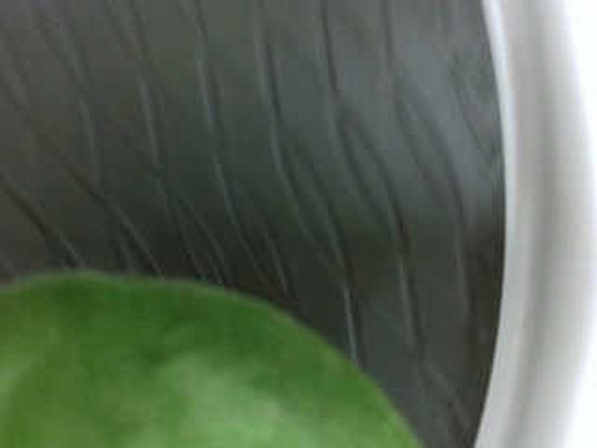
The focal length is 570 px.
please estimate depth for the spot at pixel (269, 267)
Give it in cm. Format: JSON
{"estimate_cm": 9.5}
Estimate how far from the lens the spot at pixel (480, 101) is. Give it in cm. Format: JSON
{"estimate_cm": 9.3}
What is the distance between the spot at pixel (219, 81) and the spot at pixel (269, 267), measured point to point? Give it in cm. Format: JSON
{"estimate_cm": 3.2}
